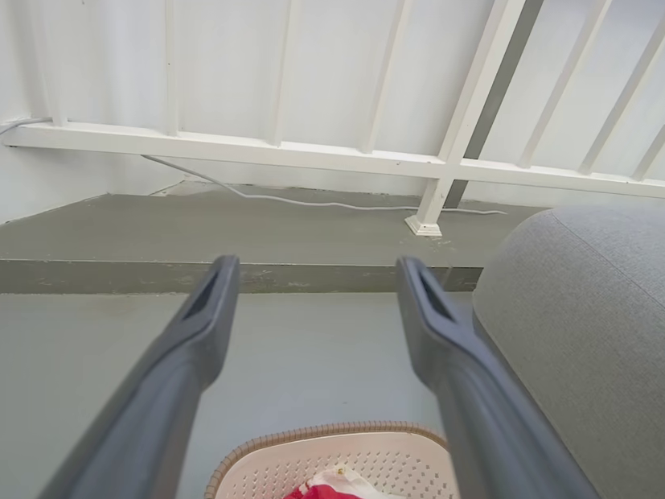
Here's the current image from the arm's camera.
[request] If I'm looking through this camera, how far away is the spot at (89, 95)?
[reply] 0.701 m
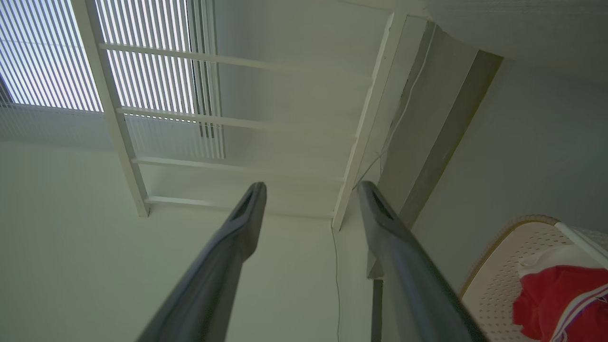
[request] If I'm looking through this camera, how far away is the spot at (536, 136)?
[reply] 0.447 m
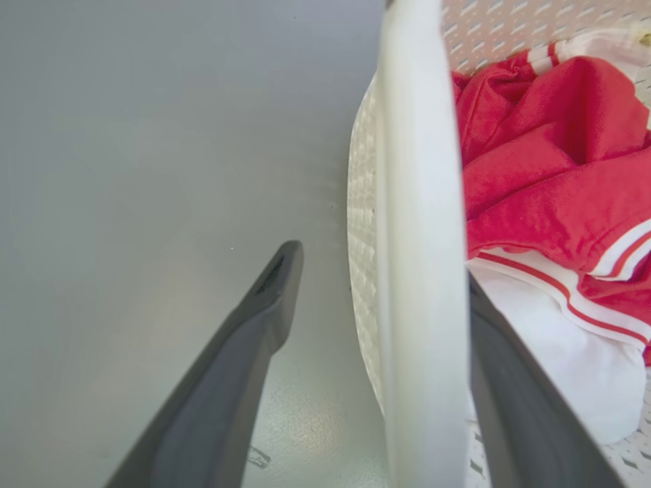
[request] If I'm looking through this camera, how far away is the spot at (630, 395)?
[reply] 0.138 m
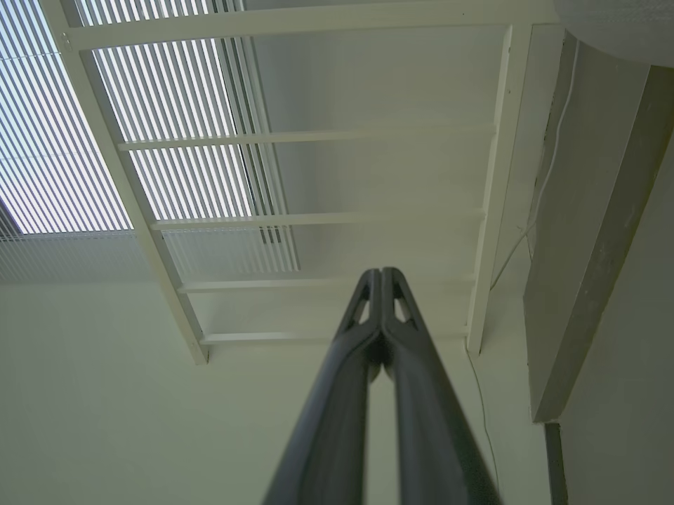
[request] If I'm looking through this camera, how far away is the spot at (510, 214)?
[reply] 0.976 m
